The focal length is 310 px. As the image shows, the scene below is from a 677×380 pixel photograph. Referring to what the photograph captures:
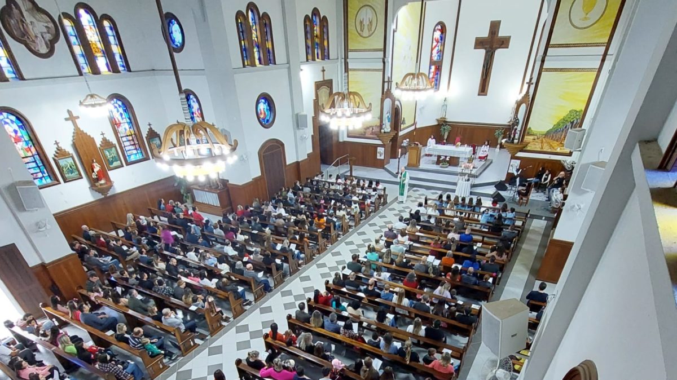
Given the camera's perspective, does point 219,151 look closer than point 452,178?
Yes

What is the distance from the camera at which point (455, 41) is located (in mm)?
16469

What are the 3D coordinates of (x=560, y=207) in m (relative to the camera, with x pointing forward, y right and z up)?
(9.37, 6.78, -0.53)

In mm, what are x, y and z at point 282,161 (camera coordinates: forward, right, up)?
(12930, -2366, 1201)

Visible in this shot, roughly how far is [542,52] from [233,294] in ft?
40.7

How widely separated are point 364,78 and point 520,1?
8.38 meters

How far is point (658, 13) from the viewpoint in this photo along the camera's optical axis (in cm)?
449

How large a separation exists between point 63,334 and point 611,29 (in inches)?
630

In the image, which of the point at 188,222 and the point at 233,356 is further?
the point at 188,222

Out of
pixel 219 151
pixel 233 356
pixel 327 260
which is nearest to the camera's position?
pixel 219 151

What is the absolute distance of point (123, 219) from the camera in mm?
11492

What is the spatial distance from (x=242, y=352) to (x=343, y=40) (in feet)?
43.5

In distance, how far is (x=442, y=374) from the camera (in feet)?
15.9

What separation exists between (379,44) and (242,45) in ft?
20.3

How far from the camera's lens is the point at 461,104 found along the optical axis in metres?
17.4

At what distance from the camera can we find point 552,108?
11.1 meters

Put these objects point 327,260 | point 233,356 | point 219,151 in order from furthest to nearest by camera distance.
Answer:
point 327,260, point 233,356, point 219,151

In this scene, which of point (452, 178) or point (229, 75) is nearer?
point (229, 75)

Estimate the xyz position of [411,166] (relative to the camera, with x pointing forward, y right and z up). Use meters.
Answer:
(15.20, 3.62, 1.19)

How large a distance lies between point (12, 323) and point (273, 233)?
229 inches

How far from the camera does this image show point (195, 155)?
201 inches

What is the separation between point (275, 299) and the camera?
7.53 metres

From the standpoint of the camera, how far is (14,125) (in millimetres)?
8734
